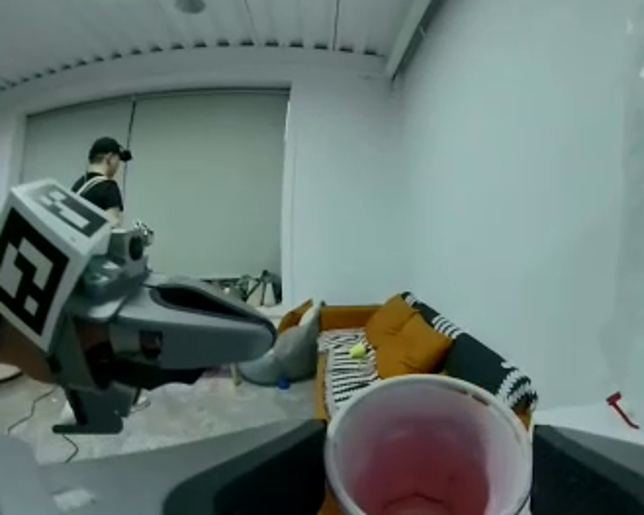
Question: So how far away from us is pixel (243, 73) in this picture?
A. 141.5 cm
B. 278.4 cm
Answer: B

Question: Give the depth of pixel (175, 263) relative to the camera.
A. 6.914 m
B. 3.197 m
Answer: B

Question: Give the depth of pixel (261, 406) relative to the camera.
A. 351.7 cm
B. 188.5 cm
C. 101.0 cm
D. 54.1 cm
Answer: B

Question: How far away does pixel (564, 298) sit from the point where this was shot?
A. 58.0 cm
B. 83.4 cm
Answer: A

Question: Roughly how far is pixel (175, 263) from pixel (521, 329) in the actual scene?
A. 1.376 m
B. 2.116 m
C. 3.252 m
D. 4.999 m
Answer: C

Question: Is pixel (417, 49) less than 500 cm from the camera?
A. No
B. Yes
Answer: B

